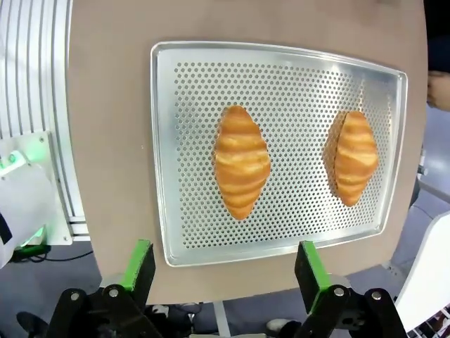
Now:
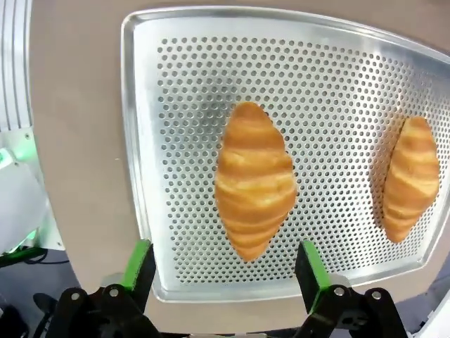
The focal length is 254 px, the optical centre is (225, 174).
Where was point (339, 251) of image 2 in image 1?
[306, 215]
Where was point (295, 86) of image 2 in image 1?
[266, 95]
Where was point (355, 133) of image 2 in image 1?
[308, 125]
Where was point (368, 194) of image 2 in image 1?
[323, 170]
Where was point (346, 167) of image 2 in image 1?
[304, 149]
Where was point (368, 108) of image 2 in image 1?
[317, 107]
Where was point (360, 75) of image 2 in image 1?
[310, 85]
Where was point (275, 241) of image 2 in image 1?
[258, 207]
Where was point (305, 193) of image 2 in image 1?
[276, 170]
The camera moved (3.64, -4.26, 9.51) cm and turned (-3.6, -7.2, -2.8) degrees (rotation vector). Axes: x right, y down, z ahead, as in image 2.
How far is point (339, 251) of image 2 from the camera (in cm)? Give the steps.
Same point in image 1: (306, 215)
Lens distortion: too large to triangulate
Estimated depth ≈ 27.4 cm
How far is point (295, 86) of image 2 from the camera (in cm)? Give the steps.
Same point in image 1: (266, 95)
Lens distortion: too large to triangulate
Estimated depth ≈ 20.3 cm
